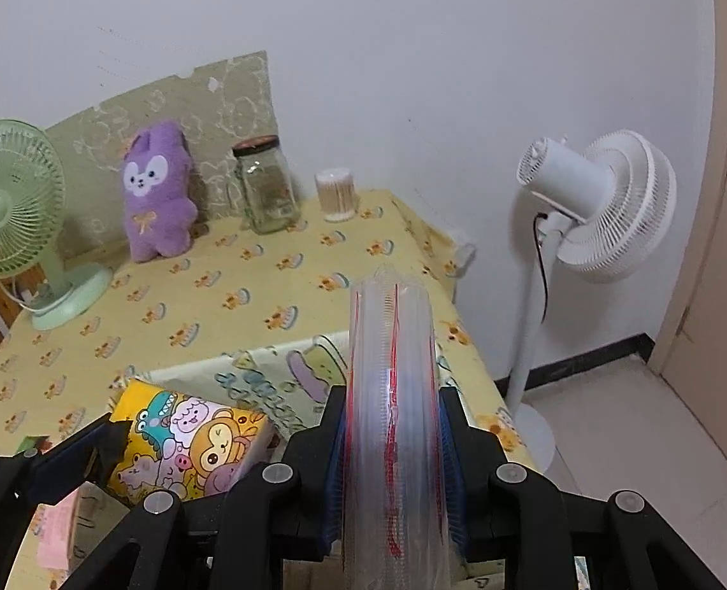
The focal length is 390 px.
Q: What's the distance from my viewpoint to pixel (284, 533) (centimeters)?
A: Depth: 6.5 centimeters.
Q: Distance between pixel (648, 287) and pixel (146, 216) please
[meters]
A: It's about 1.285 meters.
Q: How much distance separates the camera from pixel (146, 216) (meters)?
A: Estimated at 0.548 meters.
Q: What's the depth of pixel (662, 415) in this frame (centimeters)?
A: 94.1 centimeters from the camera.
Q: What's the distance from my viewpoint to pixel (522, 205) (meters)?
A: Pixel (522, 205) sits about 0.767 meters away.
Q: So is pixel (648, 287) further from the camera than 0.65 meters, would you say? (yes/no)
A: yes
